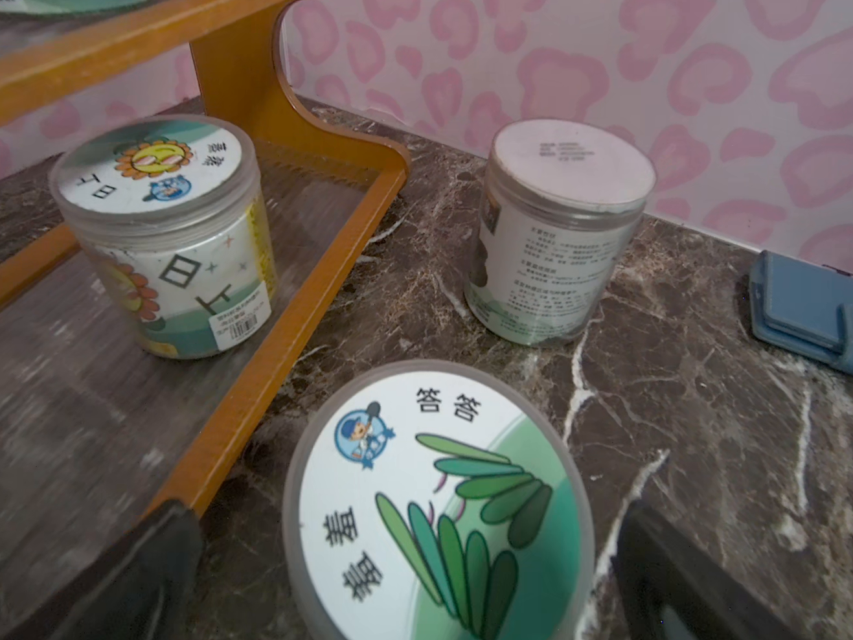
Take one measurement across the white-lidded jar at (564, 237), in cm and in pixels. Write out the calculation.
Real span: about 7.4 cm
Edges: (480, 209), (618, 255)
Span in the image = sqrt((618 - 480)^2 + (255 - 209)^2) = 145 px
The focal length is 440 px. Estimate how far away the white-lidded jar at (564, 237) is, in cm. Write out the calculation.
Distance = focal length * real span / span in the image = 440 * 7.4 / 145 = 22.5 cm
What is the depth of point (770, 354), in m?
0.276
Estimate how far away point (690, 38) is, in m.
0.376
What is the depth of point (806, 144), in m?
0.375
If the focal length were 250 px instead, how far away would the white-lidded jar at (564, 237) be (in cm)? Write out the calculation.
Distance = focal length * real span / span in the image = 250 * 7.4 / 145 = 12.8 cm
